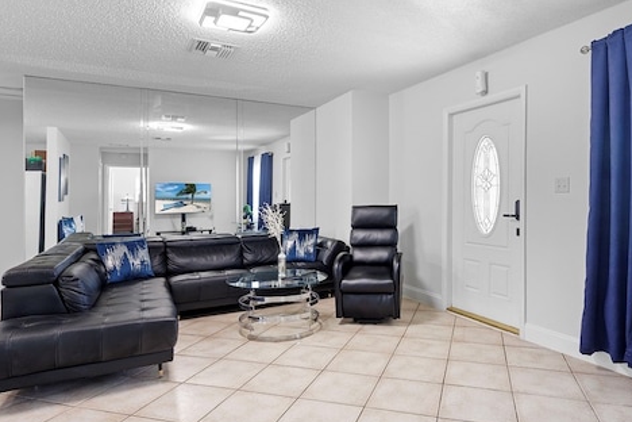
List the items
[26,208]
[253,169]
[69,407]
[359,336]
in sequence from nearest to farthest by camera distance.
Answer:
[69,407] → [359,336] → [26,208] → [253,169]

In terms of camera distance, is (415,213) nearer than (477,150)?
No

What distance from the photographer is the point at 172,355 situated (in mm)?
2782

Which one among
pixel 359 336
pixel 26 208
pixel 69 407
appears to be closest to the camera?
pixel 69 407

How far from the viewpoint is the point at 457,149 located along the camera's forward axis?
420 cm

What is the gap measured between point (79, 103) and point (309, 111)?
8.96 feet

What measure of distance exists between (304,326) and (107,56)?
3029 mm

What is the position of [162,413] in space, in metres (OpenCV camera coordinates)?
(-0.83, 1.11, 2.34)

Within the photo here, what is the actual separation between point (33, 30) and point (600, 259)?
445 cm

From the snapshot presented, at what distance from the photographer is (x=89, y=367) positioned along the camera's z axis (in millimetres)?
2586

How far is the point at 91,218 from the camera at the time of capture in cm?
486

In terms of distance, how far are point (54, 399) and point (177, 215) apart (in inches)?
112

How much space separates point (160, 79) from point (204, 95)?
717mm

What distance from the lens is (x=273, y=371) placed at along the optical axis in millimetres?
2854

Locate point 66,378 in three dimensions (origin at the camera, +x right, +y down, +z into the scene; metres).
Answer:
(-1.44, 0.97, 2.53)

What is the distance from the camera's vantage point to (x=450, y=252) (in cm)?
429

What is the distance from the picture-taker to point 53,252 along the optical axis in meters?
3.50

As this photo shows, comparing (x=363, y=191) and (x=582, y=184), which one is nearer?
(x=582, y=184)

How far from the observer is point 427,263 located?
4.58 metres

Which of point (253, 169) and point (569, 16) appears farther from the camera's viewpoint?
point (253, 169)

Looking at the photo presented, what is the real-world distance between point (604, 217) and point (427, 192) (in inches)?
80.3

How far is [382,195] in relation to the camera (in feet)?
16.8

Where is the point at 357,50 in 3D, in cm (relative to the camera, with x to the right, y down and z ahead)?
(37, -141, 361)
